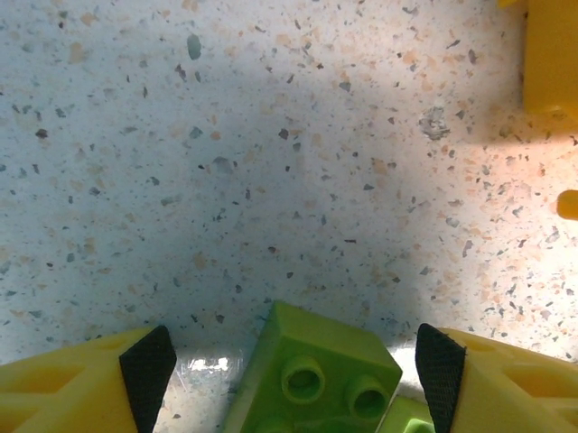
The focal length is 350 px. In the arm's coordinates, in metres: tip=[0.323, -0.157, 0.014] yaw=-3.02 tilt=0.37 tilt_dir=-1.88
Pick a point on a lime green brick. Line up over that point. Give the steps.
Lime green brick: pixel (312, 380)
Spot straight below the gripper: (293, 344)
Gap right in the image ≈ 0.002 m
Gap up in the image ≈ -0.001 m
Image right, in the arm's axes = (cos(yaw), sin(yaw)) = (cos(-3.02), sin(-3.02)) = (-0.993, -0.121)
Image up, in the arm's axes = (-sin(yaw), cos(yaw)) = (0.121, -0.993)
Move = gap right * image right + gap up * image up = 0.002 * (-0.993, -0.121) + (-0.001) * (0.121, -0.993) = (-0.002, 0.001) m
Goal = tip + move = (0.323, -0.157) + (-0.002, 0.001) = (0.321, -0.156) m
Length of the move = sqrt((-0.002)^2 + 0.001^2) = 0.002 m
Lined up before moving (within 0.02 m)? 0.002 < 0.02, so yes
